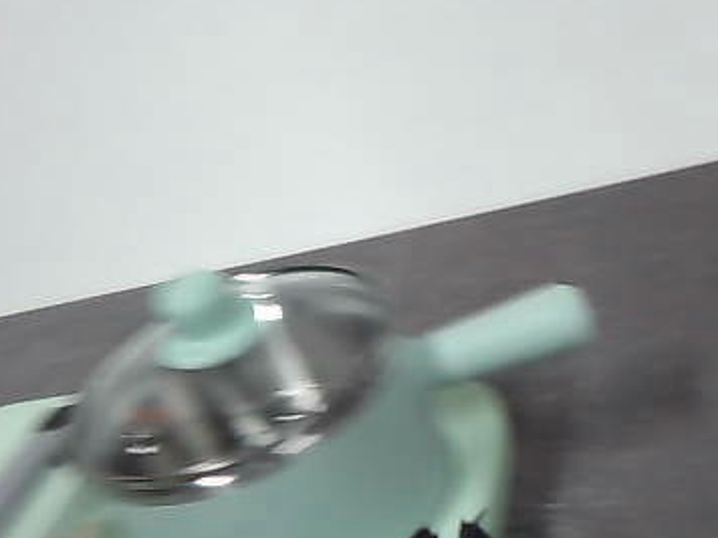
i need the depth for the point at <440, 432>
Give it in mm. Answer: 424 mm
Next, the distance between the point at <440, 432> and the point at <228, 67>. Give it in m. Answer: 0.465 m
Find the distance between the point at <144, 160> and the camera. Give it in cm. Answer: 85.7 cm
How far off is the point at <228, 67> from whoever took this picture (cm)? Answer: 79.1 cm
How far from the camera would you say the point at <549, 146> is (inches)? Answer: 29.8 in
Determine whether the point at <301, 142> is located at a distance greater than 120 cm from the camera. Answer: No
